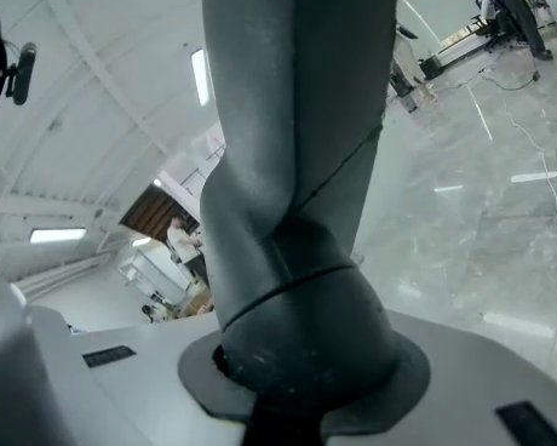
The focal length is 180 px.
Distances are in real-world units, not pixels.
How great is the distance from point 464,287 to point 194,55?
3068 mm

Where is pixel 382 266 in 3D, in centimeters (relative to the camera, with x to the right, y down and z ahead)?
(58.2, 25.7, 92.9)

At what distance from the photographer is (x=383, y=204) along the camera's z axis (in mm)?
1192

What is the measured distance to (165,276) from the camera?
4965mm

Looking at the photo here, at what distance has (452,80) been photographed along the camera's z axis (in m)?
1.620

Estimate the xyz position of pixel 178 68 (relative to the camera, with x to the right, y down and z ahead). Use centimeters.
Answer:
(-146.5, -205.9, 190.6)

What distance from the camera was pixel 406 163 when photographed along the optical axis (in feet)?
4.083

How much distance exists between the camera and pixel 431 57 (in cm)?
227.1

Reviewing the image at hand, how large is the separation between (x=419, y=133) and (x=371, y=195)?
4.188 feet

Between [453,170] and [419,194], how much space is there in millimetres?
293

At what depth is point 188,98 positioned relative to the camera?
263.2cm

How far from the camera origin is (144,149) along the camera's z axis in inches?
107.20

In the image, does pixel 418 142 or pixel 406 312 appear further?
pixel 418 142

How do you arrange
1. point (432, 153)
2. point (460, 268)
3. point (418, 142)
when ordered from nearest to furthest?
point (460, 268)
point (432, 153)
point (418, 142)

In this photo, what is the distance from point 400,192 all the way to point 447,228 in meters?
0.600

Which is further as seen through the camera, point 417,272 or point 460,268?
point 417,272

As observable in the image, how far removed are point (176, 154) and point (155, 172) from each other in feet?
1.816

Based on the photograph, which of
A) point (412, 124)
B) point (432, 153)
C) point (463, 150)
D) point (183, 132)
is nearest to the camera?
point (463, 150)

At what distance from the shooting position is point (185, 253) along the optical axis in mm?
2828

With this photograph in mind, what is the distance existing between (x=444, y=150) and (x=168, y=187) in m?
4.762

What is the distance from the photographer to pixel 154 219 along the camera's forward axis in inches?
167.62

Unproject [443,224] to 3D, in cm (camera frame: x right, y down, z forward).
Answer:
(85.0, 2.7, 72.0)

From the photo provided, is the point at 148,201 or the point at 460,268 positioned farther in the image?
the point at 148,201
